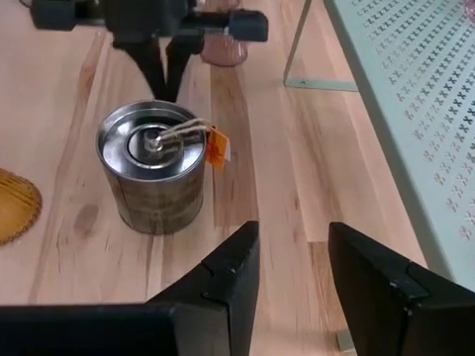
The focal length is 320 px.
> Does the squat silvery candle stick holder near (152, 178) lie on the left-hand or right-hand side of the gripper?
Left
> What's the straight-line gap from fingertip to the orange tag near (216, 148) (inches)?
6.9 in
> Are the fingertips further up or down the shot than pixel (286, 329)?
Up
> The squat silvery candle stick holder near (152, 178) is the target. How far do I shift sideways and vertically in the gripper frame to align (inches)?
Left 3.5 in; down 0.8 in
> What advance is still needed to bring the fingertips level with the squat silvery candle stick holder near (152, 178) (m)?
0.105 m
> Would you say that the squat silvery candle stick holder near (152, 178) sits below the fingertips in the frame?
No
